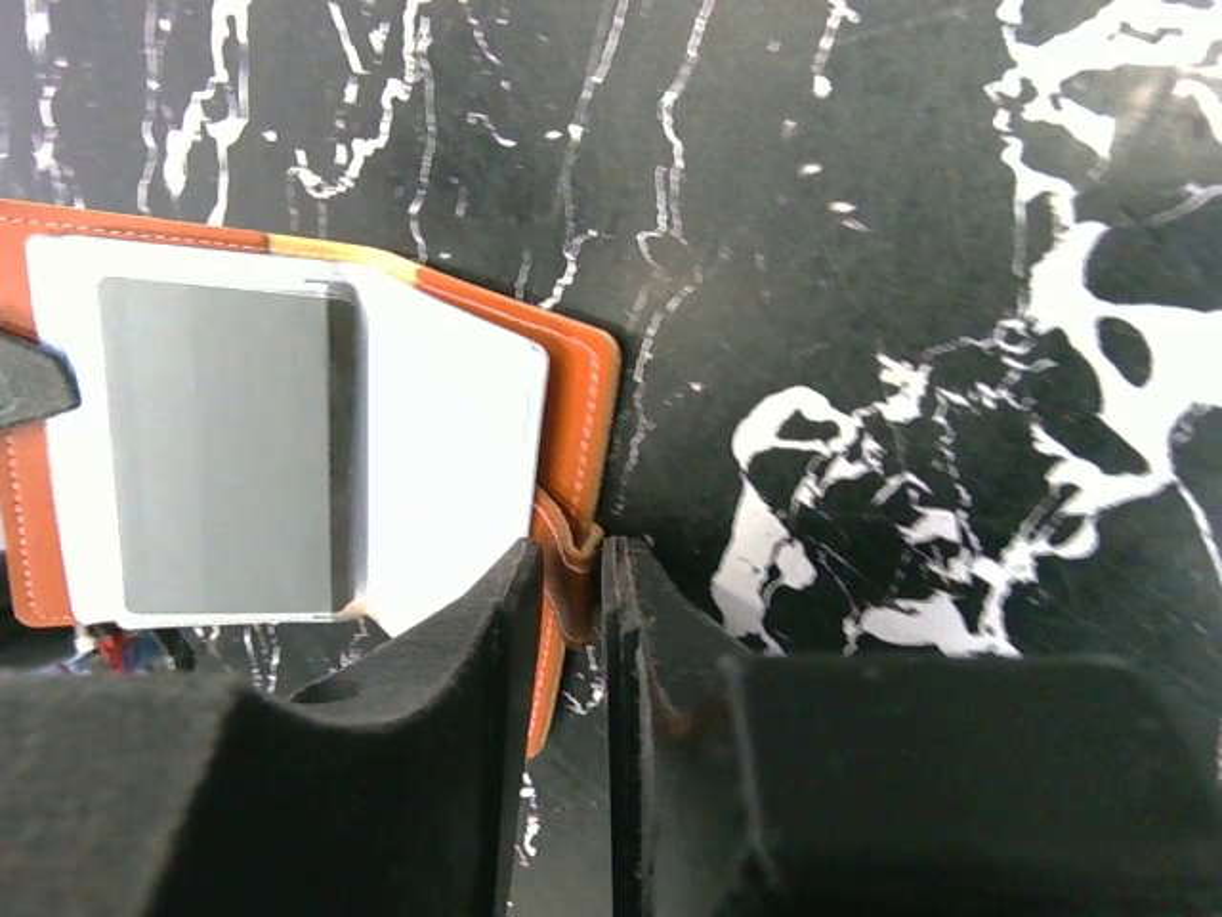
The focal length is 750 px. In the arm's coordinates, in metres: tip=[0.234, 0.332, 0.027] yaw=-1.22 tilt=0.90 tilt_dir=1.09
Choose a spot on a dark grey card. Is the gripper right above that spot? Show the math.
Dark grey card: at (231, 383)
Where the gripper would land: (580, 546)
Gap right in the picture: about -0.078 m
Gap up in the picture: about 0.028 m
Picture right, in the arm's axes = (cos(yaw), sin(yaw)) = (cos(-1.22), sin(-1.22)) = (0.344, -0.939)
Picture up, in the arm's axes = (-sin(yaw), cos(yaw)) = (0.939, 0.344)
Move = gap right * picture right + gap up * picture up = -0.078 * (0.344, -0.939) + 0.028 * (0.939, 0.344) = (-0.001, 0.083) m
Goal = tip + move = (0.234, 0.332) + (-0.001, 0.083) = (0.233, 0.415) m
Distance to move = sqrt((-0.001)^2 + 0.083^2) = 0.083 m
Lined up (within 0.02 m)? 0.083 >= 0.02, so no
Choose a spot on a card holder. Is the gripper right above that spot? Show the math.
Card holder: at (583, 373)
Where the gripper would land: (580, 546)
Gap right in the picture: about 0.000 m
Gap up in the picture: about 0.034 m
Picture right, in the arm's axes = (cos(yaw), sin(yaw)) = (cos(-1.22), sin(-1.22)) = (0.344, -0.939)
Picture up, in the arm's axes = (-sin(yaw), cos(yaw)) = (0.939, 0.344)
Move = gap right * picture right + gap up * picture up = 0.000 * (0.344, -0.939) + 0.034 * (0.939, 0.344) = (0.032, 0.012) m
Goal = tip + move = (0.234, 0.332) + (0.032, 0.012) = (0.266, 0.344) m
Distance to move = sqrt(0.032^2 + 0.012^2) = 0.034 m
Lined up (within 0.02 m)? 0.034 >= 0.02, so no
